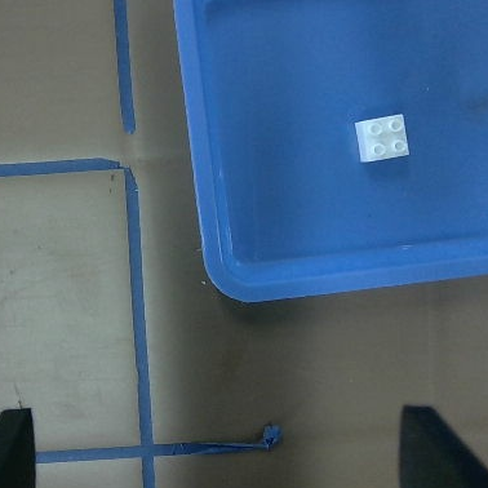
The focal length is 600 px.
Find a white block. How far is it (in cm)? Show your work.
Position in the image: (381, 137)
Endpoints: (357, 142), (405, 134)
Size in the image = √((405 − 357)² + (142 − 134)²) = 49 px
Real size ≈ 3.8 cm
Depth = focal length × real size ÷ size in the image = 600 × 3.8 ÷ 49 = 46.5 cm
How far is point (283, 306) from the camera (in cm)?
49.3
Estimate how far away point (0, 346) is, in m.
0.494
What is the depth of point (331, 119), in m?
0.483
